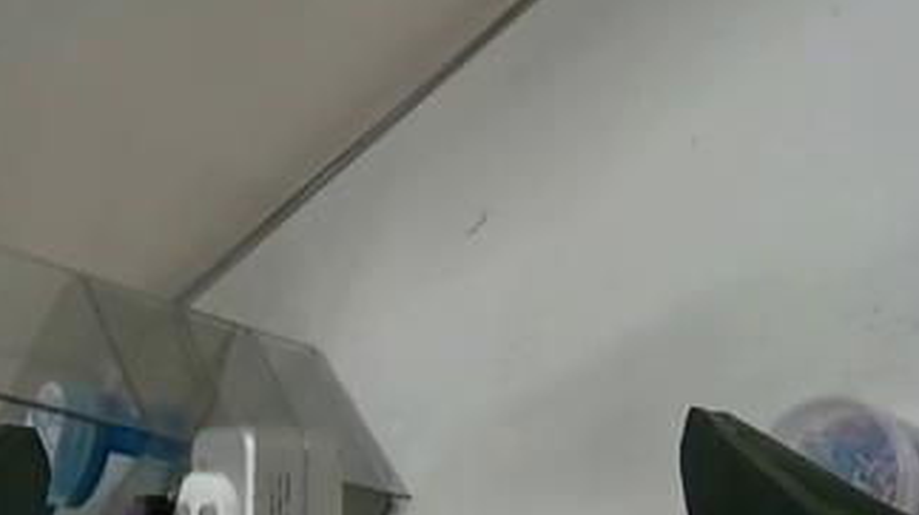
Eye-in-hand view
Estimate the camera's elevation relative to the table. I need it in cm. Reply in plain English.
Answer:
It's 38.5 centimetres up.
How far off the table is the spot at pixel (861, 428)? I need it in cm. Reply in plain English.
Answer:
Its height is 5.0 centimetres.
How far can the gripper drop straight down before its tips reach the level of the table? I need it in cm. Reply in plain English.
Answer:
I'd estimate 30.2 centimetres.
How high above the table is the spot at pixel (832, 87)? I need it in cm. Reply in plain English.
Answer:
Its height is 0.0 centimetres.
